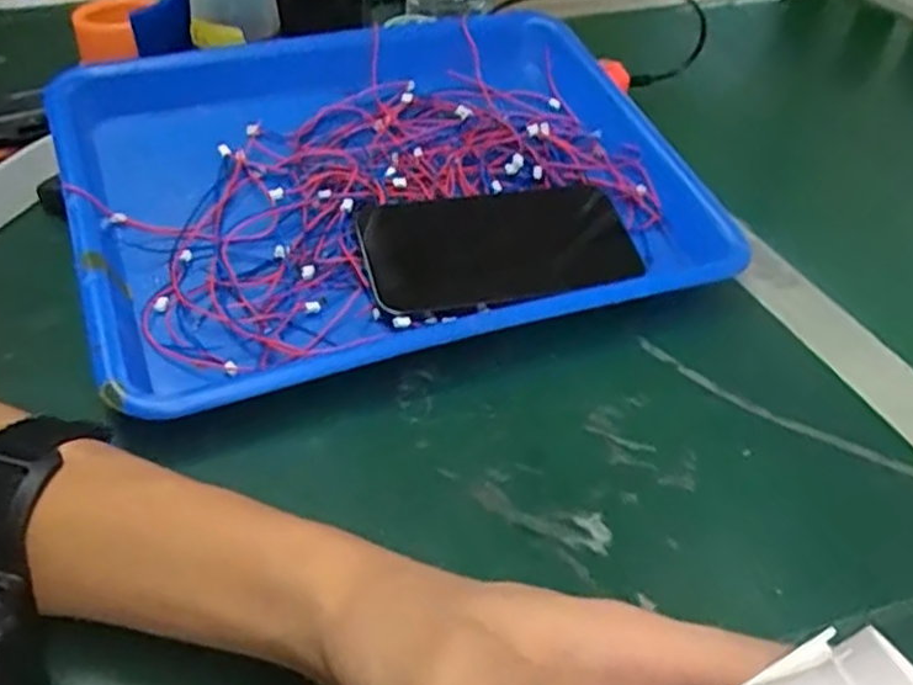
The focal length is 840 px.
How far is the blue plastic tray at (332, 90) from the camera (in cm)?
47.0
